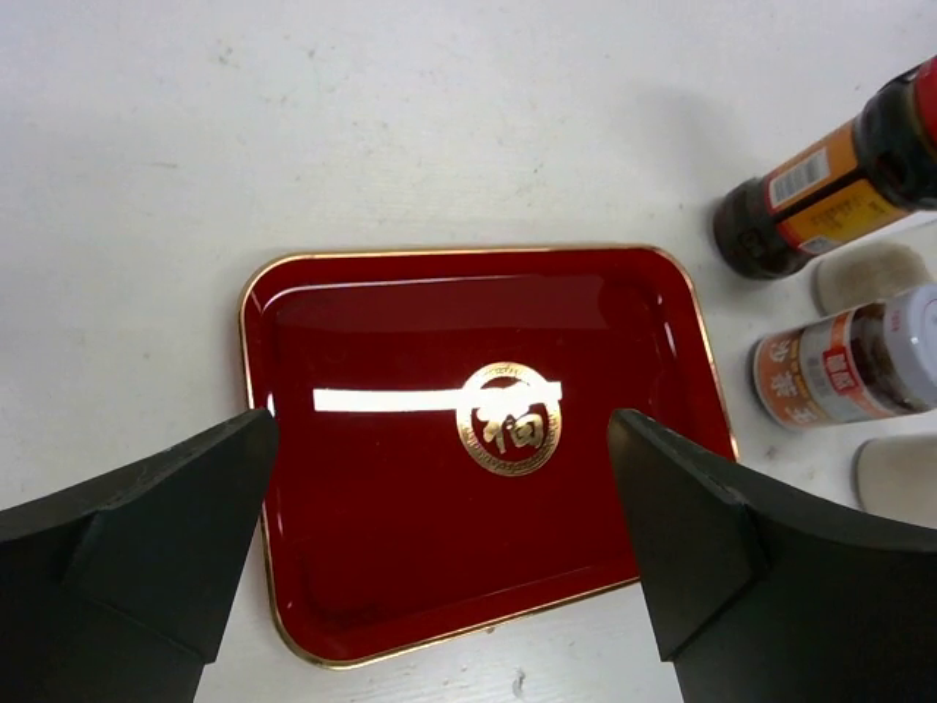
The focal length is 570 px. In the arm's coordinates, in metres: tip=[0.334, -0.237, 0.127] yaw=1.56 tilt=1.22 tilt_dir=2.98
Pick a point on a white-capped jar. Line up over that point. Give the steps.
White-capped jar: pixel (849, 359)
Spot straight below the gripper: (353, 470)
Error right in the picture ≈ 0.233 m
Error up in the picture ≈ 0.056 m
Picture right, in the arm's axes = (cos(yaw), sin(yaw)) = (cos(1.56), sin(1.56)) = (0.011, 1.000)
Picture up, in the arm's axes = (-sin(yaw), cos(yaw)) = (-1.000, 0.011)
Move = error right × picture right + error up × picture up = 0.233 × (0.011, 1.000) + 0.056 × (-1.000, 0.011) = (-0.053, 0.234) m
New position = tip + move = (0.334, -0.237) + (-0.053, 0.234) = (0.281, -0.003) m
Length of the move = √((-0.053)² + 0.234²) = 0.240 m
Lined up before moving (within 0.02 m)? 0.240 ≥ 0.02, so no
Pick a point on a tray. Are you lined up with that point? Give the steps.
Tray: pixel (368, 513)
Spot straight below the gripper: (353, 470)
Error right in the picture ≈ 0.008 m
Error up in the picture ≈ -0.018 m
Picture right, in the arm's axes = (cos(yaw), sin(yaw)) = (cos(1.56), sin(1.56)) = (0.011, 1.000)
Picture up, in the arm's axes = (-sin(yaw), cos(yaw)) = (-1.000, 0.011)
Move = error right × picture right + error up × picture up = 0.008 × (0.011, 1.000) + (-0.018) × (-1.000, 0.011) = (0.018, 0.008) m
New position = tip + move = (0.334, -0.237) + (0.018, 0.008) = (0.352, -0.229) m
Length of the move = √(0.018² + 0.008²) = 0.01970 m
Lined up (within 0.02 m)? 0.01970 < 0.02, so yes
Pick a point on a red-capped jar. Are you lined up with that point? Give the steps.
Red-capped jar: pixel (835, 182)
Spot straight below the gripper: (353, 470)
Error right in the picture ≈ 0.222 m
Error up in the picture ≈ 0.143 m
Picture right, in the arm's axes = (cos(yaw), sin(yaw)) = (cos(1.56), sin(1.56)) = (0.011, 1.000)
Picture up, in the arm's axes = (-sin(yaw), cos(yaw)) = (-1.000, 0.011)
Move = error right × picture right + error up × picture up = 0.222 × (0.011, 1.000) + 0.143 × (-1.000, 0.011) = (-0.141, 0.224) m
New position = tip + move = (0.334, -0.237) + (-0.141, 0.224) = (0.193, -0.013) m
Length of the move = √((-0.141)² + 0.224²) = 0.265 m
Lined up (within 0.02 m)? 0.265 ≥ 0.02, so no
